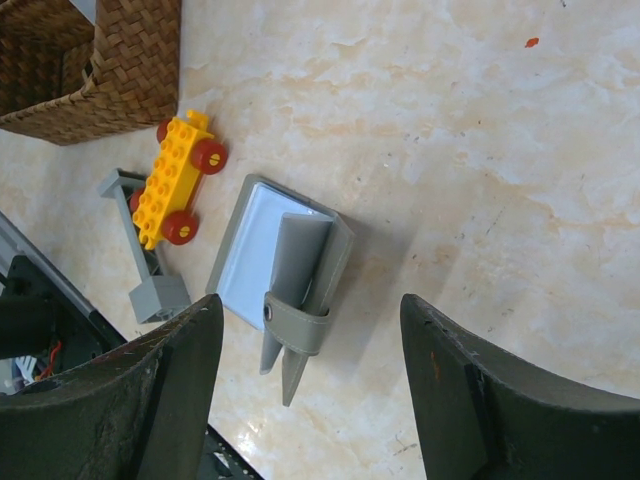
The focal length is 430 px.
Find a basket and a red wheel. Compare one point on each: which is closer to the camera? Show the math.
Basket: at (71, 75), depth: about 47.0 cm
Red wheel: at (209, 155), depth: about 33.6 cm
Depths: 33.6 < 47.0
Answer: red wheel
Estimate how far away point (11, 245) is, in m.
0.517
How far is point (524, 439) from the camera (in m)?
0.061
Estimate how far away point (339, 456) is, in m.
0.288
